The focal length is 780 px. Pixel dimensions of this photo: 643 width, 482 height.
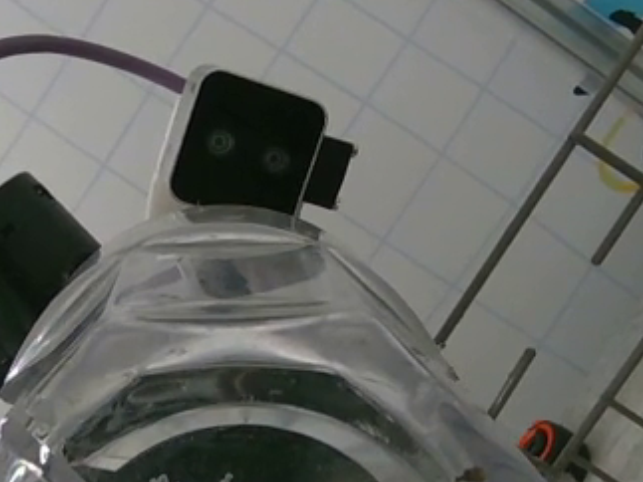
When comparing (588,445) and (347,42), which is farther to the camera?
(347,42)

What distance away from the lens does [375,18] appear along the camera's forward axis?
702mm

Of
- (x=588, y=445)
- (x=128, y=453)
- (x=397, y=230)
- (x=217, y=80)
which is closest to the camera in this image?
(x=128, y=453)

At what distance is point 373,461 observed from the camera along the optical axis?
8.2 cm

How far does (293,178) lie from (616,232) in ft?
0.520

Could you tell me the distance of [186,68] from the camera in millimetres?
680

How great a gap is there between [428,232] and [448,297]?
6.3 cm

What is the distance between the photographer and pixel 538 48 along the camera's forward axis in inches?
28.56

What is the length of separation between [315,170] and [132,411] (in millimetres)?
172

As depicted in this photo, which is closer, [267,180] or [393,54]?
[267,180]

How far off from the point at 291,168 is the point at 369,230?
0.476 metres

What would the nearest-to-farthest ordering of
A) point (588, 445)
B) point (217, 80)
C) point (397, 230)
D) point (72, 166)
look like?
1. point (217, 80)
2. point (588, 445)
3. point (72, 166)
4. point (397, 230)

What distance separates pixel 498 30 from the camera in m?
0.719

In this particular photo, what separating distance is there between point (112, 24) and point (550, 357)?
0.497 m

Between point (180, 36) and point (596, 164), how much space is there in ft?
1.283

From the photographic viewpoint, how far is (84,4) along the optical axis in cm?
66.3

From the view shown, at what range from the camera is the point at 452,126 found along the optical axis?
719 millimetres

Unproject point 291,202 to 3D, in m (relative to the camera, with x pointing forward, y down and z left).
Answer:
(0.241, -0.012, 0.010)

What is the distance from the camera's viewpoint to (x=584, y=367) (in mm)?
750

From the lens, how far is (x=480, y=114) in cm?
72.2

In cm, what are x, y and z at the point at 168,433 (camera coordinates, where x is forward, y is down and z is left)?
(7.8, 2.0, 1.6)

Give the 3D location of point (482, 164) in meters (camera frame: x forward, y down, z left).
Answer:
(0.725, -0.069, -0.143)
